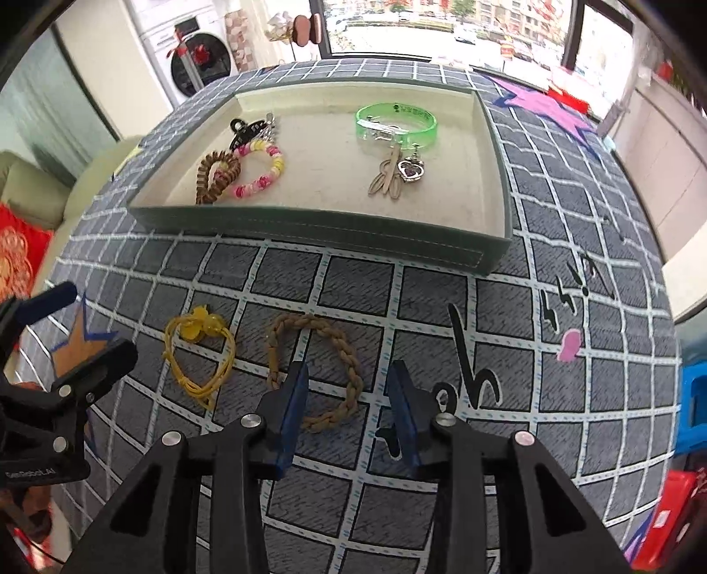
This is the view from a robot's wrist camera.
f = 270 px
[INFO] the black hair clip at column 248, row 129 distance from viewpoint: 8 inches
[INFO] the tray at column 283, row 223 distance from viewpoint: 6 inches
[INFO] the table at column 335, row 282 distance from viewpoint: 6 inches
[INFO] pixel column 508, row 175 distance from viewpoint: 7 inches
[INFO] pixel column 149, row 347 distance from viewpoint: 6 inches
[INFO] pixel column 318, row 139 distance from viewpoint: 8 inches
